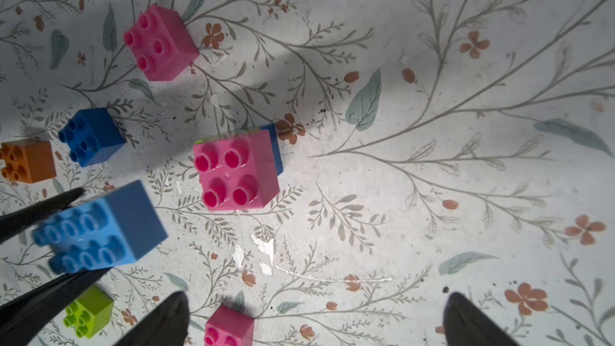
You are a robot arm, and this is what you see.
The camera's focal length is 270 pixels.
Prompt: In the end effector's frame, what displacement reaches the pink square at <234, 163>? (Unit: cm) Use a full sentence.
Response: The gripper should go 3.9 cm left, 2.8 cm up and 4.5 cm forward.

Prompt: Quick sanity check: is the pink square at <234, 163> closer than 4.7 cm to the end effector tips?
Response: no

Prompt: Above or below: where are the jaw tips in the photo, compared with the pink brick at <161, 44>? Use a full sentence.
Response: The jaw tips appear below the pink brick at <161, 44> in the photo.

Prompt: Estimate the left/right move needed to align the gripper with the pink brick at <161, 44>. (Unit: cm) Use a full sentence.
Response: Lining my fingers up with the pink brick at <161, 44> takes a sideways move of 9.9 cm left.

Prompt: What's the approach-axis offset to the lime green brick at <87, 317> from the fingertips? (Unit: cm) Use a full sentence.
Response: The forward offset of the lime green brick at <87, 317> from the gripper's fingertips along the tool axis is 9.8 cm.

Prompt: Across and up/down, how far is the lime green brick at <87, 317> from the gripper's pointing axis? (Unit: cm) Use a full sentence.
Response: It's 21.7 cm left and 15.5 cm down in the gripper's frame.

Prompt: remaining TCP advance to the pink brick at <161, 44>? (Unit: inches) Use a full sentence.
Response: Moving straight along its axis, the tool tip reaches the level of the pink brick at <161, 44> after 4.5 in.

